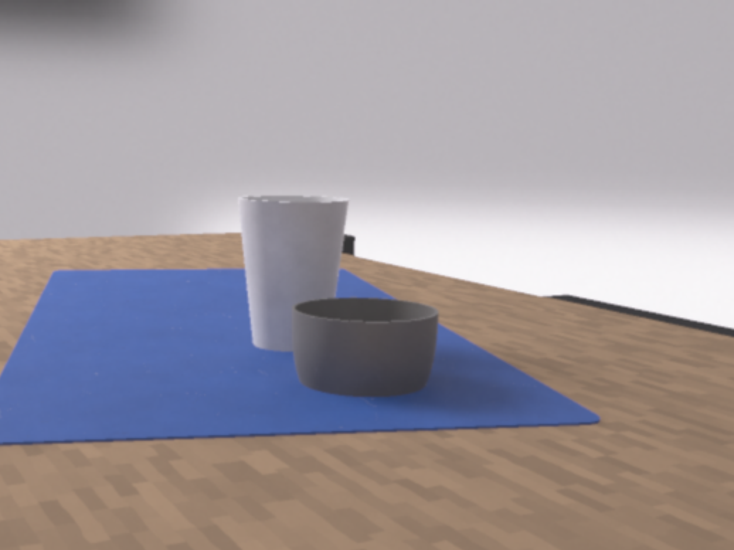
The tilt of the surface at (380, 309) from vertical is 1°.
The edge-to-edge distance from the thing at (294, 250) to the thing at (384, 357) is 43 mm.
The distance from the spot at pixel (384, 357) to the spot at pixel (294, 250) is 146 mm.
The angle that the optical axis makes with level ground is 8°.
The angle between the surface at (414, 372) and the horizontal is 80°.
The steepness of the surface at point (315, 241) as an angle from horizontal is 83°.
